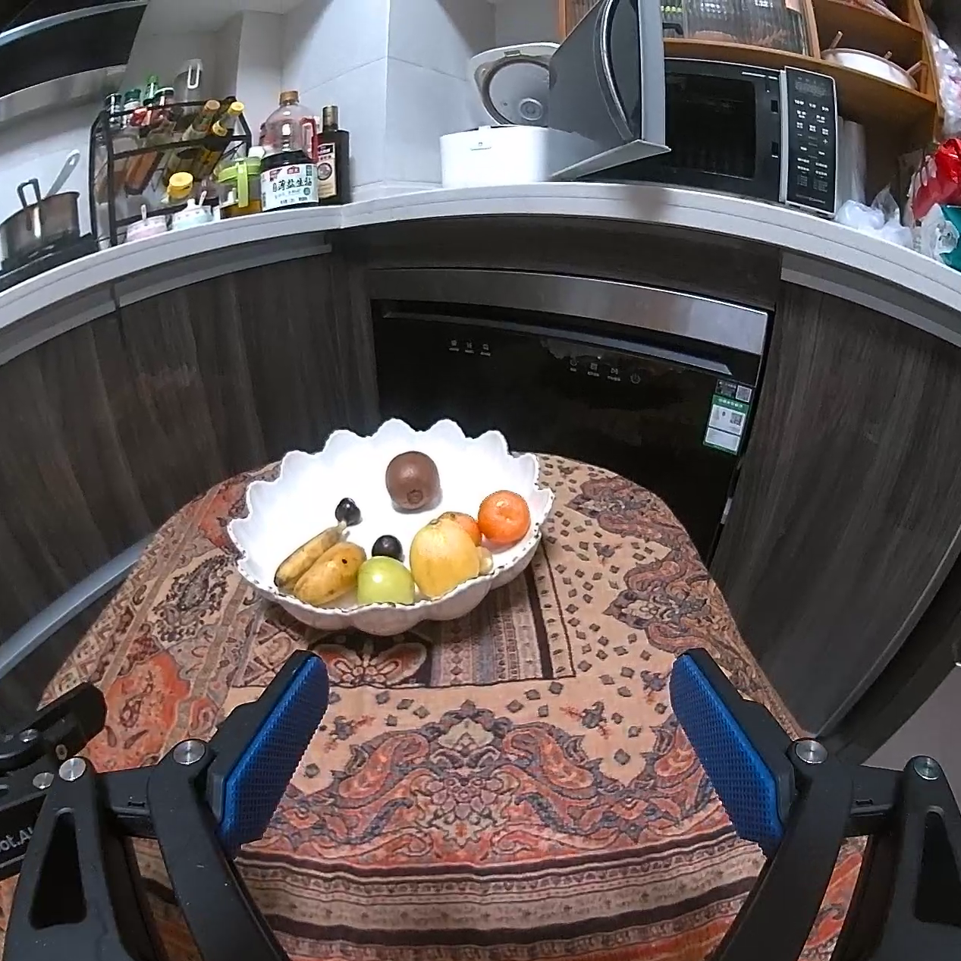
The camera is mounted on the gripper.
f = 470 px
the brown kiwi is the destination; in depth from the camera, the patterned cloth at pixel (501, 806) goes farther
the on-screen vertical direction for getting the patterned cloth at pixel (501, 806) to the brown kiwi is up
